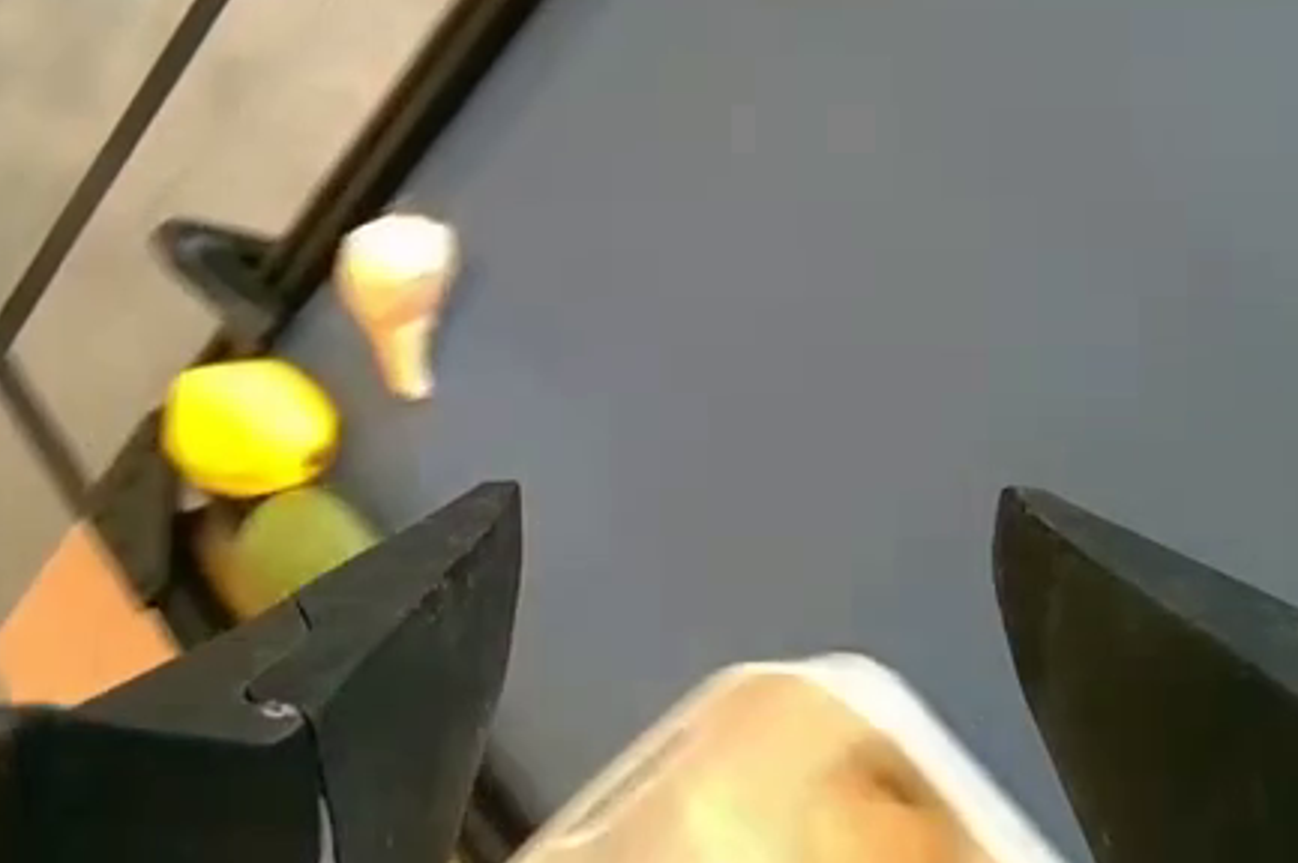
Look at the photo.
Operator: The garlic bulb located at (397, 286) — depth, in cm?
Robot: approx. 34.2 centimetres
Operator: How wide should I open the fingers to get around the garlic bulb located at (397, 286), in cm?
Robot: approx. 3.8 centimetres
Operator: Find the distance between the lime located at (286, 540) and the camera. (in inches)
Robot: approx. 13.3 inches
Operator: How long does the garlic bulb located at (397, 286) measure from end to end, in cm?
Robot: approx. 5.7 centimetres
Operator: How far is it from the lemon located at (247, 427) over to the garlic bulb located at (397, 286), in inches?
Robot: approx. 3.0 inches
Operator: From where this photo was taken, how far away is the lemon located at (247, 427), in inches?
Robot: approx. 13.8 inches
